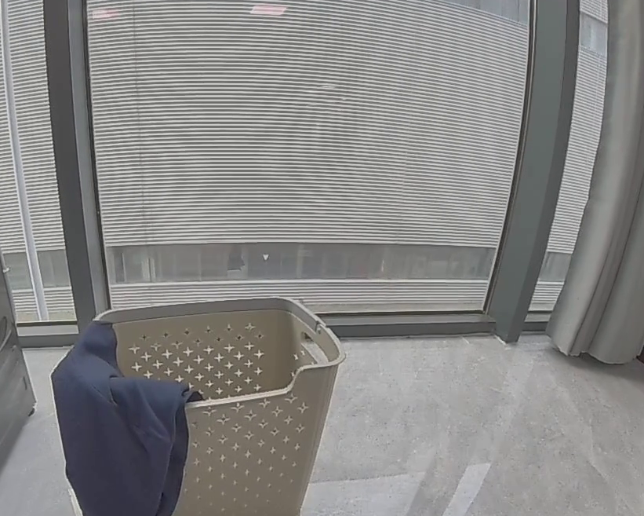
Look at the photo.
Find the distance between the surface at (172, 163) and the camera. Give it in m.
About 1.16 m.
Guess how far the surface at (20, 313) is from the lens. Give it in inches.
It's about 44 in away.
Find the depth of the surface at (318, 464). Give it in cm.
Estimated at 82 cm.
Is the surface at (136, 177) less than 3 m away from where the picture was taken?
Yes.
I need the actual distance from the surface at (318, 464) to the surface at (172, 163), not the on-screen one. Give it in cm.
They're about 92 cm apart.
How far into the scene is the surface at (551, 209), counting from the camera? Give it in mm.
The surface at (551, 209) sits about 1410 mm away.
